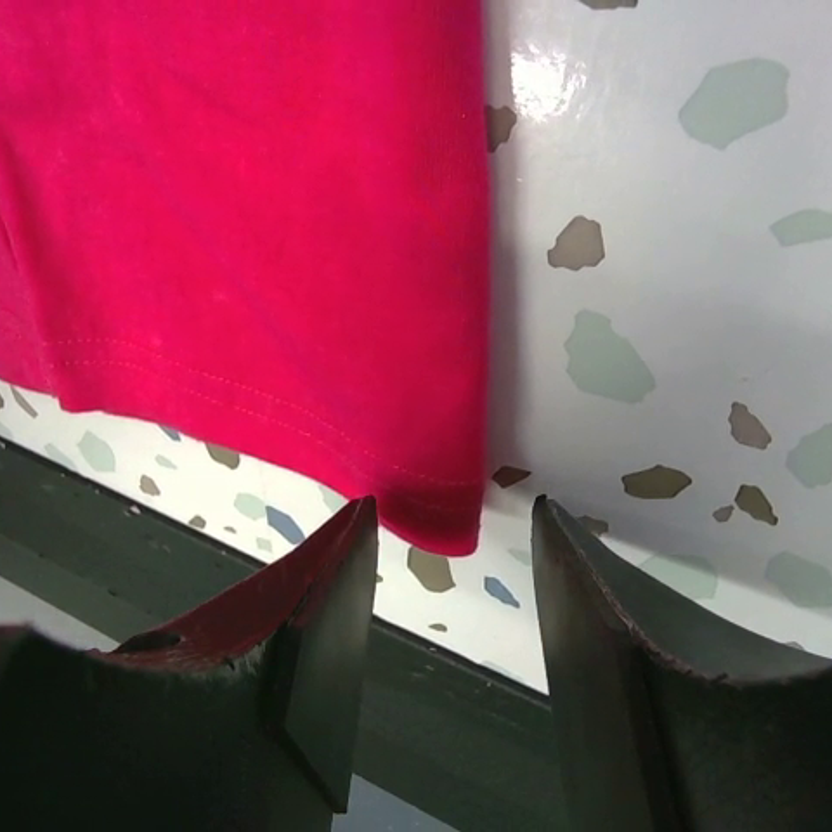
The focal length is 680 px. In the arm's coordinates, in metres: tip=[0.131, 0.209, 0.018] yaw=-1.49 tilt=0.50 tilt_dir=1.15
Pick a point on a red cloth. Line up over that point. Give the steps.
Red cloth: pixel (196, 217)
Spot straight below the gripper: (458, 501)
Gap right in the picture ≈ -0.061 m
Gap up in the picture ≈ 0.054 m
Picture right, in the arm's axes = (cos(yaw), sin(yaw)) = (cos(-1.49), sin(-1.49)) = (0.081, -0.997)
Picture up, in the arm's axes = (-sin(yaw), cos(yaw)) = (0.997, 0.081)
Move = gap right * picture right + gap up * picture up = -0.061 * (0.081, -0.997) + 0.054 * (0.997, 0.081) = (0.049, 0.065) m
New position = tip + move = (0.131, 0.209) + (0.049, 0.065) = (0.180, 0.274) m
Length of the move = sqrt(0.049^2 + 0.065^2) = 0.081 m
Lined up already (within 0.02 m)? 0.081 >= 0.02, so no
